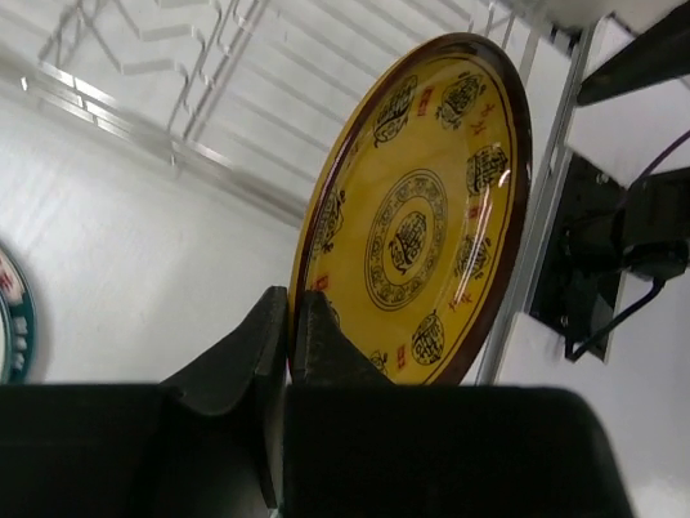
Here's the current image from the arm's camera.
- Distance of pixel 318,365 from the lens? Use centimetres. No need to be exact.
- About 9 cm
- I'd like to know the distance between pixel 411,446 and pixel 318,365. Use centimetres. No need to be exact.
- About 6 cm
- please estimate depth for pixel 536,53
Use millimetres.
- About 581 mm
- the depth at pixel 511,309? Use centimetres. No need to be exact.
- About 51 cm
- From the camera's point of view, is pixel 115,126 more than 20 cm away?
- Yes
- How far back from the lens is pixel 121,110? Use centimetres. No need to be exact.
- About 37 cm
